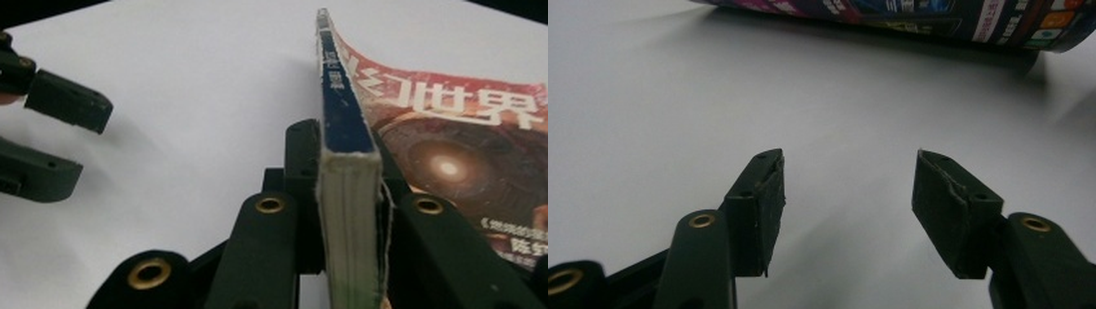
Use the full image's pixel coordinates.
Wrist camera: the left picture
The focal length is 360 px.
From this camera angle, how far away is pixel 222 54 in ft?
1.037

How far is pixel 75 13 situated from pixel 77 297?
0.327 metres

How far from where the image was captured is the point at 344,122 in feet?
0.215

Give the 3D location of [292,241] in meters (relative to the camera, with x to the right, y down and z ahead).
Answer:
(0.003, 0.016, 0.064)

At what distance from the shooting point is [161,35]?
13.57 inches

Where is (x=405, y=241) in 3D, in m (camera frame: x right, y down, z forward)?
(0.026, 0.017, 0.068)

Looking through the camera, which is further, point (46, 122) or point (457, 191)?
point (46, 122)

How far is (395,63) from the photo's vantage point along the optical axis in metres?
0.298

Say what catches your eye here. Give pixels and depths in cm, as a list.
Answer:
- magazine [461, 138]: 21.9 cm

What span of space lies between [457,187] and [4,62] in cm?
24.6

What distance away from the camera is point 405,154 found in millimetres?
213

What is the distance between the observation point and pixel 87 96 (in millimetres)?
199

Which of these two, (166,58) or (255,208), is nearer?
(255,208)

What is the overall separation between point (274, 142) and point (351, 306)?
0.175 m

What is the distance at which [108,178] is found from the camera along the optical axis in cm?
21.8

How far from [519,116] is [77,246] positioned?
28.8cm

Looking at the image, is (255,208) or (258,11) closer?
(255,208)

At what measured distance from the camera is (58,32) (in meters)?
0.353
